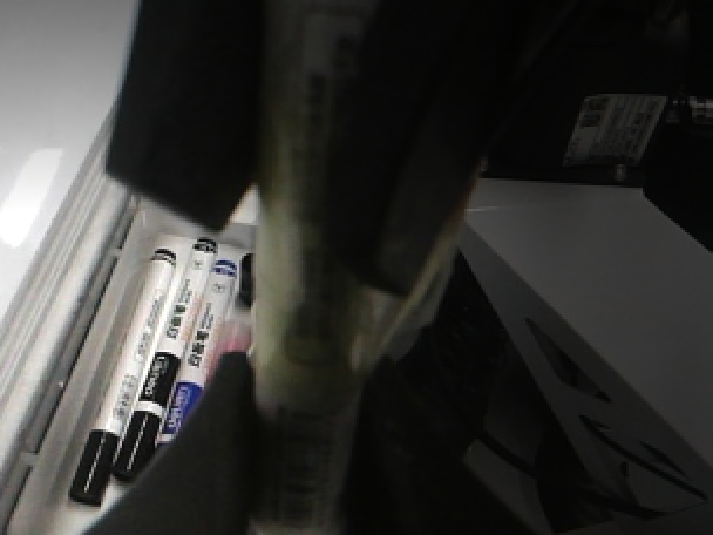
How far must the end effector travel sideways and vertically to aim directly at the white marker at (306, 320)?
0.0 cm right; 2.7 cm up
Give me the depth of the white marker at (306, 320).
8.8 cm
